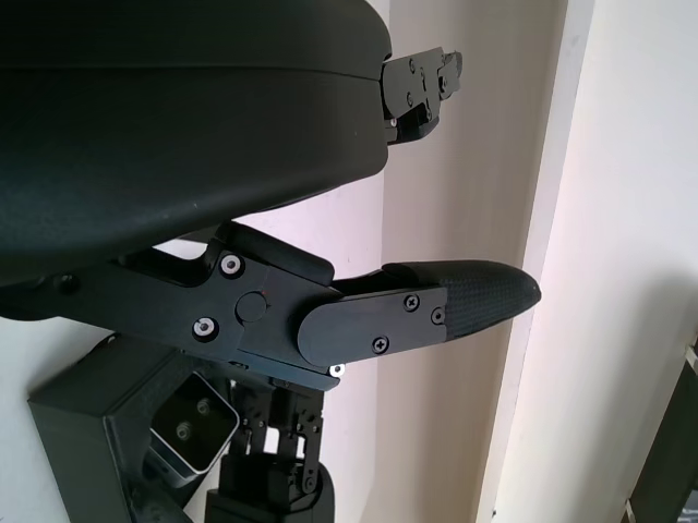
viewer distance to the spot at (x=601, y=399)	564mm
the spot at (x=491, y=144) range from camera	488mm
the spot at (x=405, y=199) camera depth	546mm
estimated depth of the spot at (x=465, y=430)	623mm
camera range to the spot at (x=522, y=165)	484mm
